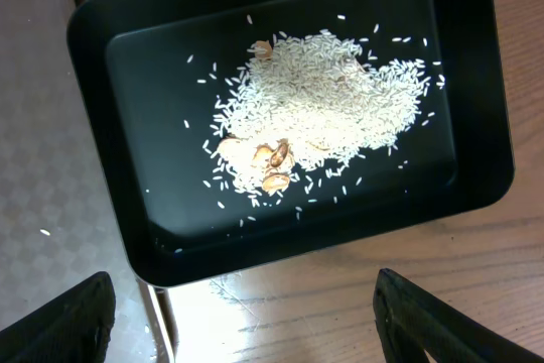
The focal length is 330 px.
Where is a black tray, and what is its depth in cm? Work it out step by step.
Position in the image: (134, 38)
Edges: (97, 147), (503, 92)
Size in pixels = sqrt((503 - 97)**2 + (147 - 92)**2) = 410 px
Physical size ~ 27.9 cm
Depth = focal length * physical size / size in pixels = 330 * 27.9 / 410 = 22.5 cm
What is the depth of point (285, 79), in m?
0.24
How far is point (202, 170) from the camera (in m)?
0.25
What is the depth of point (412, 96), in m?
0.25
